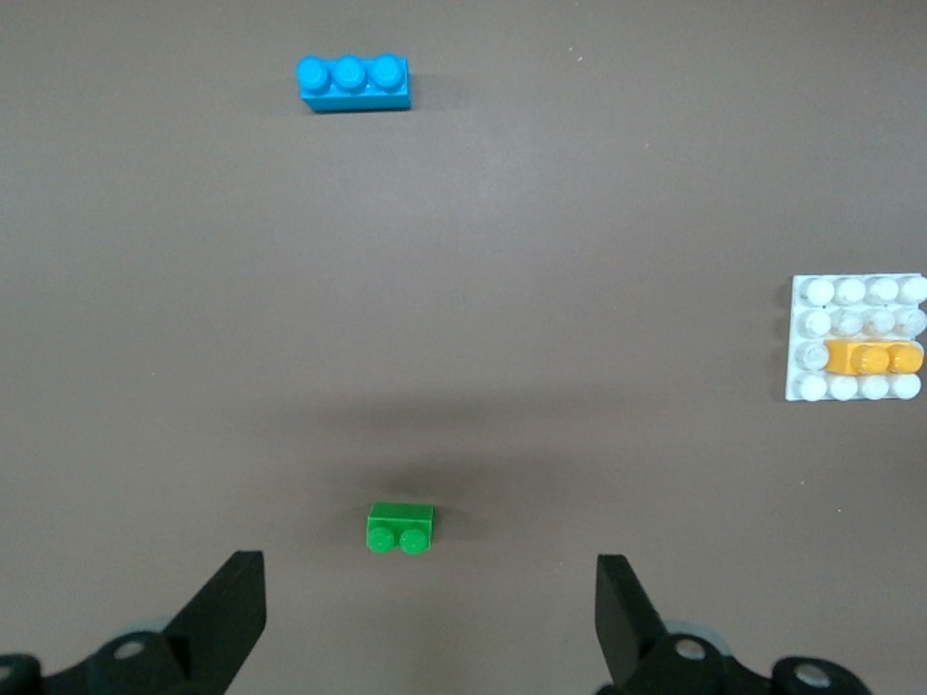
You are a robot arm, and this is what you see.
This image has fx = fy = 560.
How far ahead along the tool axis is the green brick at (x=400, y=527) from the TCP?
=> 368mm
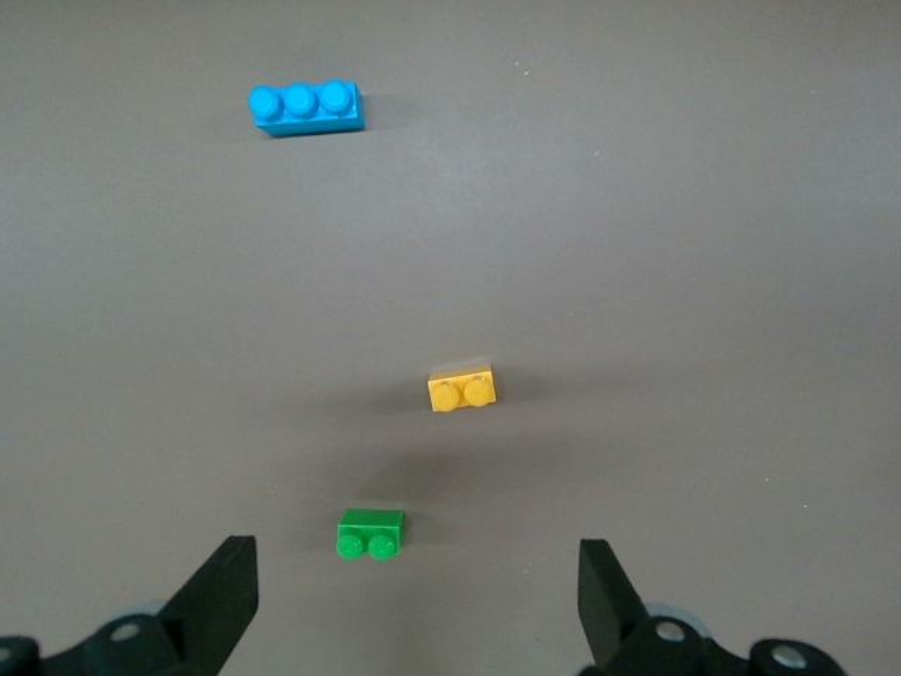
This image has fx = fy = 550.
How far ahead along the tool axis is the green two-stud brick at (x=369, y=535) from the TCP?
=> 369mm
